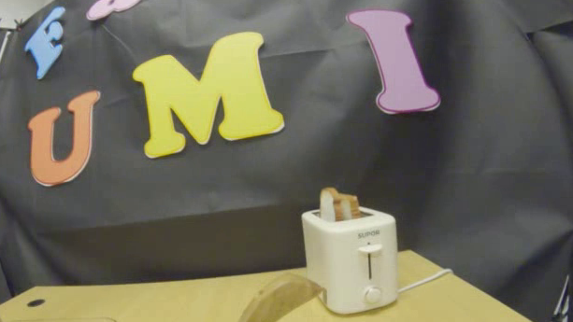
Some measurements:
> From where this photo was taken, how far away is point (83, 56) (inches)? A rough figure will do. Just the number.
33
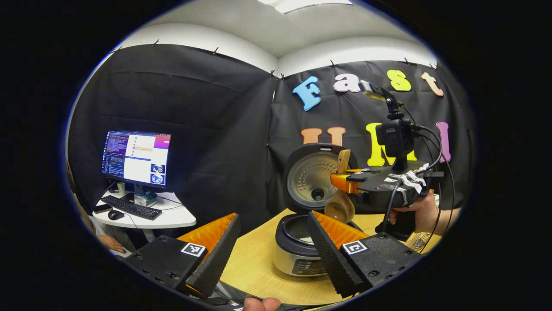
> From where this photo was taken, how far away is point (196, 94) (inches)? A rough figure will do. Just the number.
27
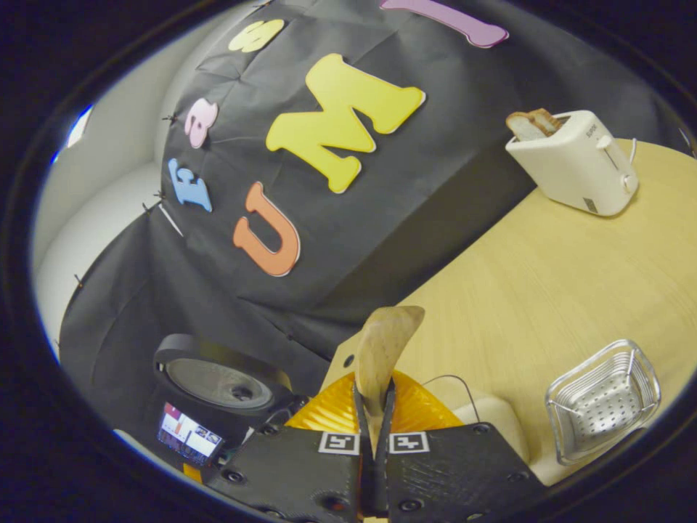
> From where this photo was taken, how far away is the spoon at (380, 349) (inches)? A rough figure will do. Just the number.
4
